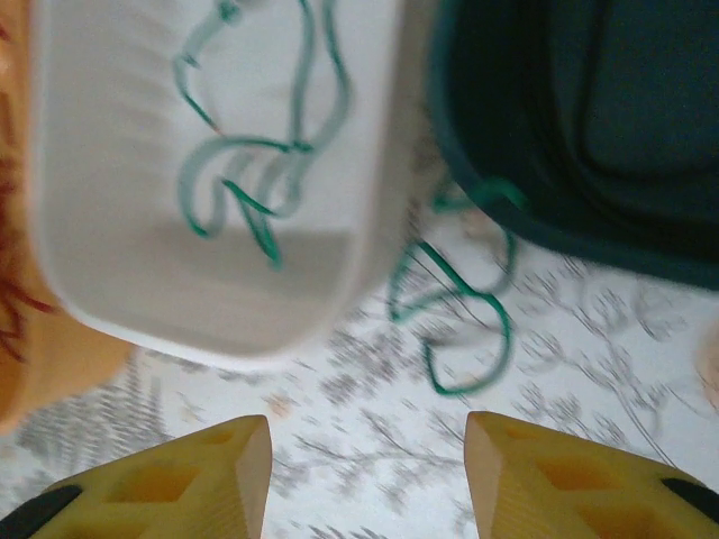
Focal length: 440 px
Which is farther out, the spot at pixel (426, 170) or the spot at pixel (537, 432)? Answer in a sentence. It's the spot at pixel (426, 170).
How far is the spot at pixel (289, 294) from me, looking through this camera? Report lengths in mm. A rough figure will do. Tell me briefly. About 210 millimetres.
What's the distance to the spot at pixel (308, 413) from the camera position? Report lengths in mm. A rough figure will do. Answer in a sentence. The depth is 211 millimetres.
